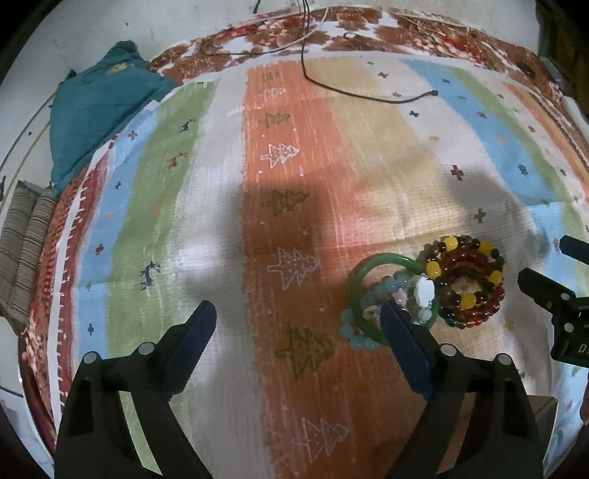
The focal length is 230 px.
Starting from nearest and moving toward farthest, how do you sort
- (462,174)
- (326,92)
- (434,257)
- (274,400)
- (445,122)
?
(274,400) < (434,257) < (462,174) < (445,122) < (326,92)

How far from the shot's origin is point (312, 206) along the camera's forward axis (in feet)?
0.652

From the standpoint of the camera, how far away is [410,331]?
0.078 metres

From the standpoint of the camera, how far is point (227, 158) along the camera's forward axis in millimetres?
240

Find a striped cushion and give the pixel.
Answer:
(22,258)

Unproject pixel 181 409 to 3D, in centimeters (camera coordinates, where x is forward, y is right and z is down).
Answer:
(13.6, -10.1, 14.3)

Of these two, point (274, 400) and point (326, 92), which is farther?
point (326, 92)

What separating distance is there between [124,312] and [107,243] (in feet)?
0.362

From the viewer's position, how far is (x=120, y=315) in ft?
0.587

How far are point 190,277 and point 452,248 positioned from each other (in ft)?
0.764

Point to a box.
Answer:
(544,409)

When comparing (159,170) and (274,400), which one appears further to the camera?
(159,170)

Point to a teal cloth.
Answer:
(96, 107)

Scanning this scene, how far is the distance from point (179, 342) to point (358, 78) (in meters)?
0.398

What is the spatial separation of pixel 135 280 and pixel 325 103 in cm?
31.7

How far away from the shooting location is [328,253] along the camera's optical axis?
18.2cm

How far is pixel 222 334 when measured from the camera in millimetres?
161

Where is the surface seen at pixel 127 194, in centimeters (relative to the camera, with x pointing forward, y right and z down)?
(25.3, -24.7, -7.0)

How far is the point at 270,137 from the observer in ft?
0.806

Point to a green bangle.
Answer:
(372, 265)

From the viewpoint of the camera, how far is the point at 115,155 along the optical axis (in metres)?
0.297

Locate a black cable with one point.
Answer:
[368, 97]
